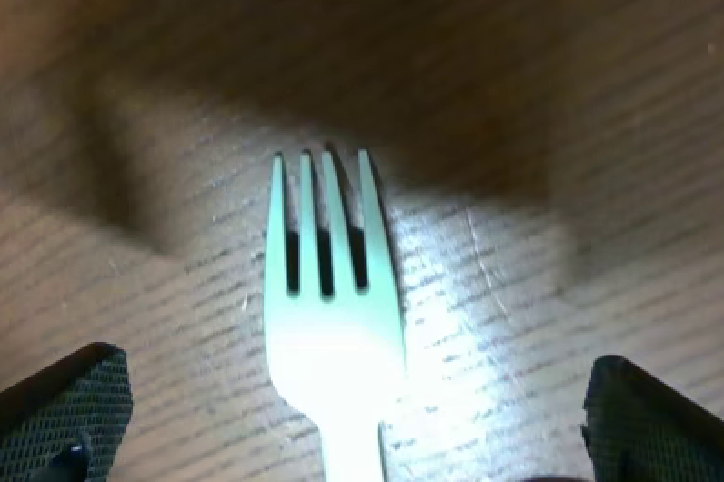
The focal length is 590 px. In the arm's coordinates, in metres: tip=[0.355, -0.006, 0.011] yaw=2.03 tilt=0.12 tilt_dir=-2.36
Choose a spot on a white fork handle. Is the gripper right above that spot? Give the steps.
White fork handle: pixel (351, 453)
Spot straight below the gripper: (355, 350)
Gap right in the picture ≈ -0.001 m
Gap up in the picture ≈ -0.035 m
Picture right, in the arm's axes = (cos(yaw), sin(yaw)) = (cos(2.03), sin(2.03)) = (-0.443, 0.896)
Picture up, in the arm's axes = (-sin(yaw), cos(yaw)) = (-0.896, -0.443)
Move = gap right × picture right + gap up × picture up = -0.001 × (-0.443, 0.896) + (-0.035) × (-0.896, -0.443) = (0.032, 0.015) m
Goal = tip + move = (0.355, -0.006) + (0.032, 0.015) = (0.387, 0.009) m
Length of the move = √(0.032² + 0.015²) = 0.035 m
Lined up (within 0.02 m)? 0.035 ≥ 0.02, so no
